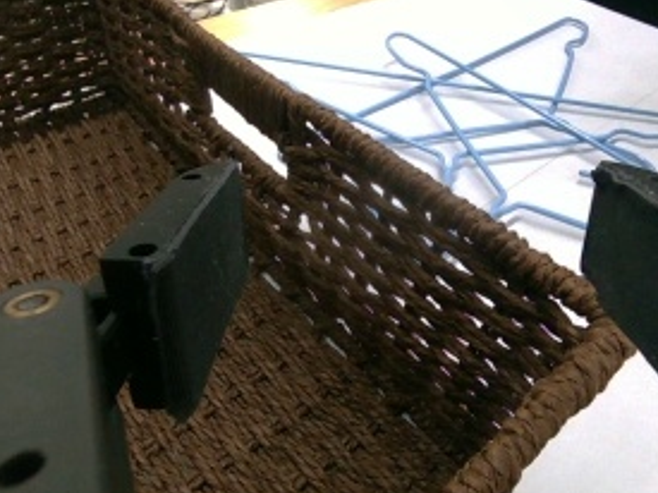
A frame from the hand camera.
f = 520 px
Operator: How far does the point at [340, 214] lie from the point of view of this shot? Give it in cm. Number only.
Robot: 21.0
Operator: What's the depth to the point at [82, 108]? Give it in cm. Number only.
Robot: 38.6
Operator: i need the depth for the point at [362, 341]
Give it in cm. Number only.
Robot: 23.8
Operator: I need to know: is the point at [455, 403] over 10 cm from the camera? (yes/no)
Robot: yes
